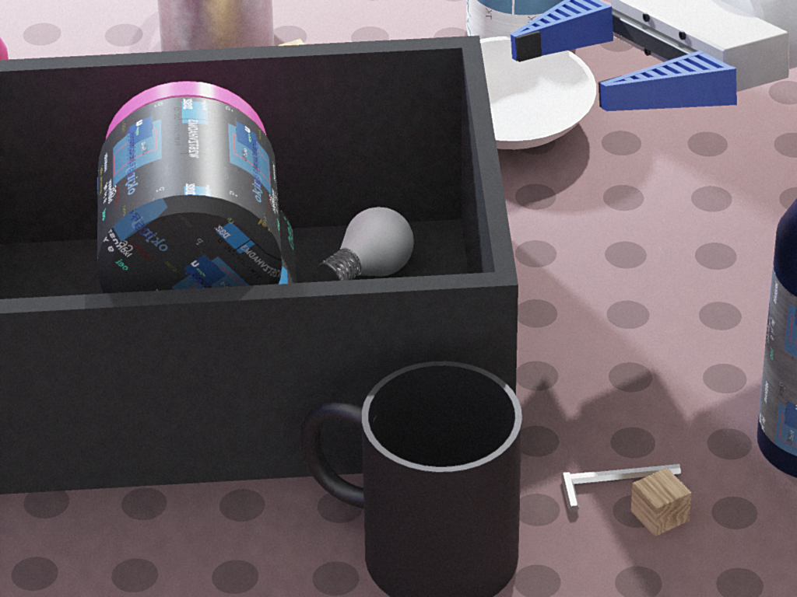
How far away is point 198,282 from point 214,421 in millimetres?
73

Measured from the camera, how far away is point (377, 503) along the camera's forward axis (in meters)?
1.42

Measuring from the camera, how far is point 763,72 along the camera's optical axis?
4.973ft

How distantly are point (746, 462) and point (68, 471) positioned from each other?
33.8 cm

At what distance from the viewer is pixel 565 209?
167.3 centimetres

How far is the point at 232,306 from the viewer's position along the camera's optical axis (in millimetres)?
1440

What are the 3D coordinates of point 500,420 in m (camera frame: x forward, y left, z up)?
(1.444, -0.048, -0.058)

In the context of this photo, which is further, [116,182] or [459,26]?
[459,26]

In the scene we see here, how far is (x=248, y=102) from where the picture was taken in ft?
5.25

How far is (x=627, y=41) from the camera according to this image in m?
1.58

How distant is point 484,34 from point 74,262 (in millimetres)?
291

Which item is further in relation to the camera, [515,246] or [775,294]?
[515,246]

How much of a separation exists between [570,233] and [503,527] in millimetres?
272

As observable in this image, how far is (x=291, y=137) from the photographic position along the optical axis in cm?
161.7

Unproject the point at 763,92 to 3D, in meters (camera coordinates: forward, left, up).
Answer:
(1.751, -0.210, 0.119)

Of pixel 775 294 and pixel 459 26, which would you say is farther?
pixel 459 26

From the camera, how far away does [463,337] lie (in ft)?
4.80
